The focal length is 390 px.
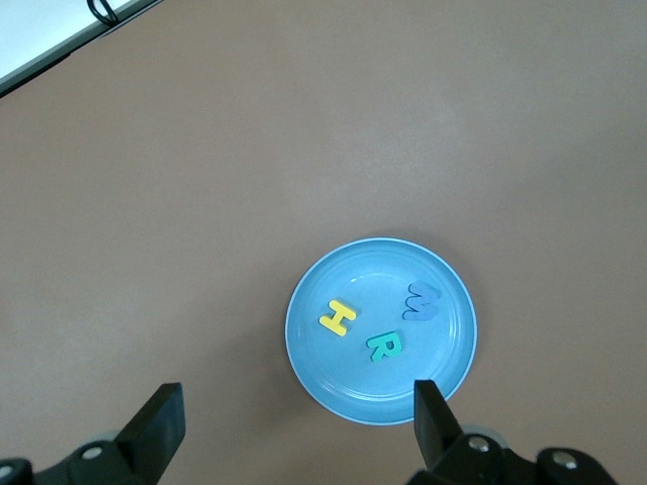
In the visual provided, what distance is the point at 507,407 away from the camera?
426 millimetres

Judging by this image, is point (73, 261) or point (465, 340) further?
point (73, 261)

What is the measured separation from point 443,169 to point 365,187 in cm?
8.6

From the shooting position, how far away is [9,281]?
450 millimetres

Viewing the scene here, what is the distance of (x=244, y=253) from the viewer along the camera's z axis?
1.427ft

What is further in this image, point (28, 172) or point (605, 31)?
point (28, 172)

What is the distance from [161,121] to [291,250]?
20.5 cm

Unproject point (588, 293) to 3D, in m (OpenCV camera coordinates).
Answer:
(0.283, 0.053, 0.416)

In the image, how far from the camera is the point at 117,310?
1.459 feet

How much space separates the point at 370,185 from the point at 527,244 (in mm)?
180

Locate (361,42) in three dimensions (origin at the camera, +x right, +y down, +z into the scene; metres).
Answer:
(0.038, -0.217, 0.419)

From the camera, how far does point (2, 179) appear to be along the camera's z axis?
44.6cm

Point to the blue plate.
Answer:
(355, 274)

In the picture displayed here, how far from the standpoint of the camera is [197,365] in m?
0.44

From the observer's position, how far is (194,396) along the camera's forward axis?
444 mm

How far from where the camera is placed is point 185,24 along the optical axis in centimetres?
42.9

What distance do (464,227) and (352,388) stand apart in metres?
0.21
